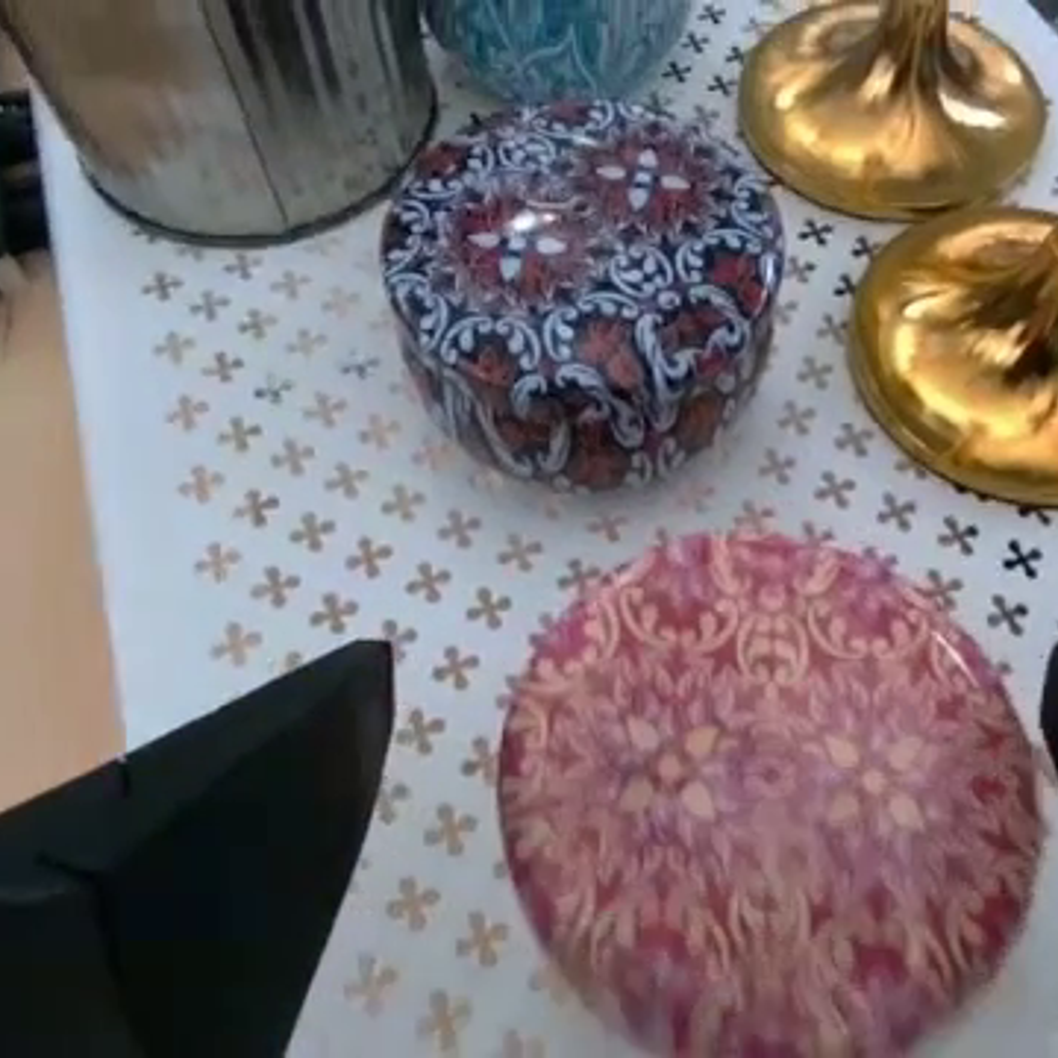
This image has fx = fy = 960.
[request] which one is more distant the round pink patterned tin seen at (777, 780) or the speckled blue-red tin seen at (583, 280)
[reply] the speckled blue-red tin
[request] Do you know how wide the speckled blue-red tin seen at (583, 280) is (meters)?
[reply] 0.058 meters
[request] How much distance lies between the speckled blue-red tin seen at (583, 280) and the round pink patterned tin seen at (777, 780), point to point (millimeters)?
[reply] 78 millimeters
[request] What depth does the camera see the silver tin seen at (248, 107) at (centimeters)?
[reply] 17.0 centimeters
